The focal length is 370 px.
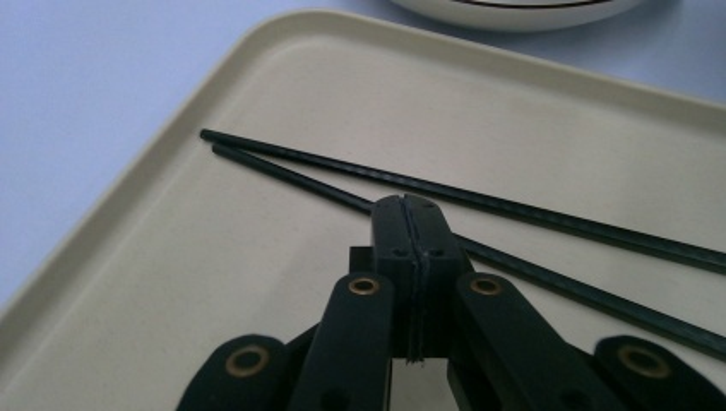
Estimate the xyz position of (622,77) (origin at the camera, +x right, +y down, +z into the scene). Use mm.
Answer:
(107, -53, 152)

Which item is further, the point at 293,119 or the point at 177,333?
the point at 293,119

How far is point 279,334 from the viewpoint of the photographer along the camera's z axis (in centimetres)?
11.4

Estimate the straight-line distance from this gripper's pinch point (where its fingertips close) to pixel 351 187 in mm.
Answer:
29

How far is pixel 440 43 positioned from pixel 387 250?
4.51 inches

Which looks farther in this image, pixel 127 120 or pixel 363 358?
pixel 127 120

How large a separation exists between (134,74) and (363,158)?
11.8cm

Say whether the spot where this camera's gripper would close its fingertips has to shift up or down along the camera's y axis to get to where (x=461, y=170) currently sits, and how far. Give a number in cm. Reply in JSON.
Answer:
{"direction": "up", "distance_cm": 2.0}

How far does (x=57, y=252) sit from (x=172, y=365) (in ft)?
0.17

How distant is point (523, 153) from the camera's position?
0.14 m

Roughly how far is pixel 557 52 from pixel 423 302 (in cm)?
14.1

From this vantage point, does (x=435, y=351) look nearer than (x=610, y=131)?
Yes

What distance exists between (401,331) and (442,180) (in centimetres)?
7.2

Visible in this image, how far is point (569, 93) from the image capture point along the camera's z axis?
5.75 inches

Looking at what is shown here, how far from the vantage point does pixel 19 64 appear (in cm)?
17.8

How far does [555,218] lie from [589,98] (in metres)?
0.06

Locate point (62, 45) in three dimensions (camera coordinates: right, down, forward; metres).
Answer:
(-0.149, -0.080, 0.183)

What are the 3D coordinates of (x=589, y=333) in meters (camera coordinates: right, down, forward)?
(0.067, 0.038, 0.109)

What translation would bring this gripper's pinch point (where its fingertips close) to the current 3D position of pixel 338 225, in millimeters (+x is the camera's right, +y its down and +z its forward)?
(-18, -1, 16)

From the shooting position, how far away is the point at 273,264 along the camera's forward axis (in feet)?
0.41

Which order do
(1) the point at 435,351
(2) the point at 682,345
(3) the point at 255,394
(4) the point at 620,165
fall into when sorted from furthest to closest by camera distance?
(4) the point at 620,165
(2) the point at 682,345
(1) the point at 435,351
(3) the point at 255,394

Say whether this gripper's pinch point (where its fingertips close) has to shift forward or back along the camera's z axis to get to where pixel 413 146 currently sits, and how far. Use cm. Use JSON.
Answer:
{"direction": "forward", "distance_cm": 2.8}

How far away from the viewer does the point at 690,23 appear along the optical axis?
0.16 m

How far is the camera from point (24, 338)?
4.43 inches

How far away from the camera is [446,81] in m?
0.15

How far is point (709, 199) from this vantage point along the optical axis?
125mm

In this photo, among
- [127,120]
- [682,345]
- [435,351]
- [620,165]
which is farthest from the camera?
[127,120]
